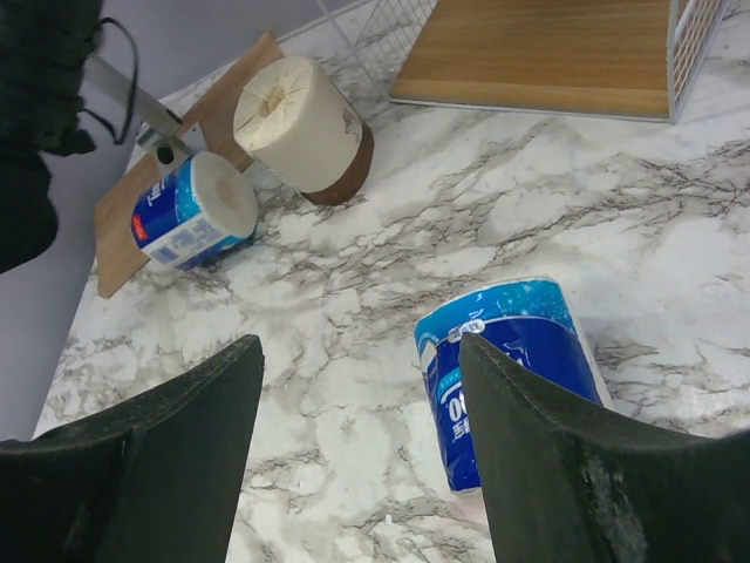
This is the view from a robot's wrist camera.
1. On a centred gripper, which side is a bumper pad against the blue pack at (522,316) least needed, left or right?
Left.
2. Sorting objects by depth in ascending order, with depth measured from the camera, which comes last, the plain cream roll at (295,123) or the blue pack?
The plain cream roll.
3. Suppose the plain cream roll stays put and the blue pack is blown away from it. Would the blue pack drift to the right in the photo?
Yes.
